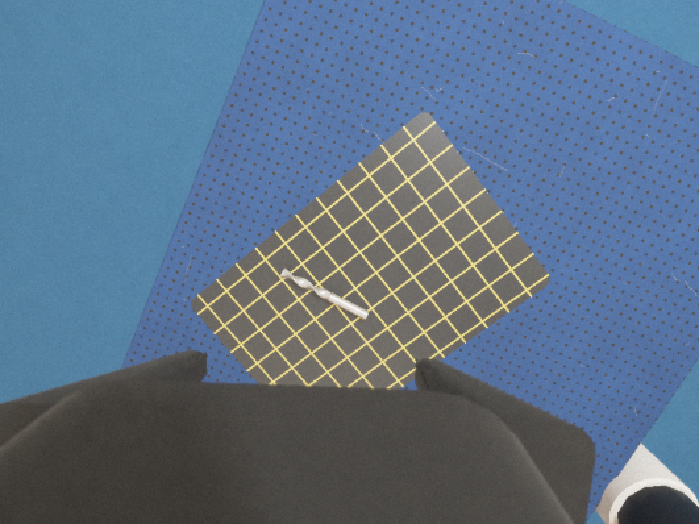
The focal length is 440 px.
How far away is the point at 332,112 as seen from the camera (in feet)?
1.350

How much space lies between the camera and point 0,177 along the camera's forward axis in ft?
4.504

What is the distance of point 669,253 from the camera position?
0.429m

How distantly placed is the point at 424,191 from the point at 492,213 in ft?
0.228

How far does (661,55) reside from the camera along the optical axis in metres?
0.397

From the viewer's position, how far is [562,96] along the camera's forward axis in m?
0.405

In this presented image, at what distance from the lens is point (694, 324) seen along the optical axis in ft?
1.450

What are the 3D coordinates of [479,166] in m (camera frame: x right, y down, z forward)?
(0.123, -0.091, 0.418)

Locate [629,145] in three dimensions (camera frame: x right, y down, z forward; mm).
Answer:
(259, -108, 411)

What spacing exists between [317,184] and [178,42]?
3.749ft

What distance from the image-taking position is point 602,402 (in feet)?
1.508

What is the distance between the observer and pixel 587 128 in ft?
1.343

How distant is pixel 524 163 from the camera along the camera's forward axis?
0.416 meters

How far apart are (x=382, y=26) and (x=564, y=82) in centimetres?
17.2

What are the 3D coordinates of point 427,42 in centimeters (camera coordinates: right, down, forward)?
(7.0, -19.9, 39.8)
